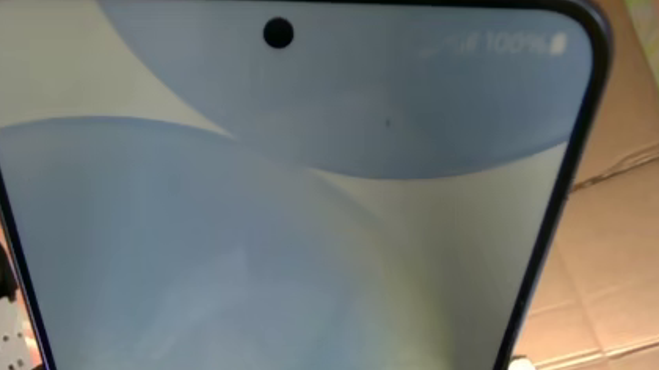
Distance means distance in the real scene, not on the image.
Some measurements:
<question>How much is the distance from point (x=22, y=270) to point (x=615, y=184)? Round it.</question>
<answer>~37 inches</answer>
<question>How much is the distance from point (x=240, y=286) to point (x=61, y=303)? Round it.</question>
<answer>~1 inch</answer>
<question>How much is the distance from point (x=546, y=353) to point (x=154, y=304)? Round it.</question>
<answer>~40 inches</answer>
<question>For point (x=22, y=270) and point (x=546, y=353), whose distance to the camera is larger?</question>
<answer>Point (x=546, y=353) sits farther back.</answer>
